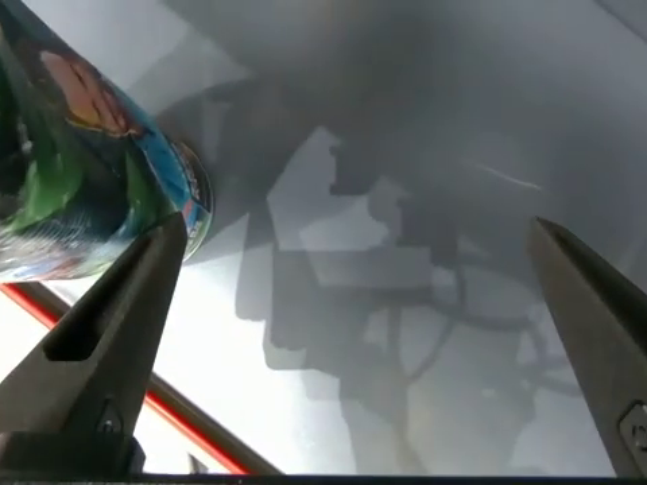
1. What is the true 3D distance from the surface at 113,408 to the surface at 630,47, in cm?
30.4 cm.
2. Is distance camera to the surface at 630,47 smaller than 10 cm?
No.
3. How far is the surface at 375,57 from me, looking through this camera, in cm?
24.7 cm.
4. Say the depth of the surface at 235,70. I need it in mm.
236 mm.
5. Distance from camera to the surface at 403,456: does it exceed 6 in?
Yes.
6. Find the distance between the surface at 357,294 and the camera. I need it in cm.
22.7 cm.
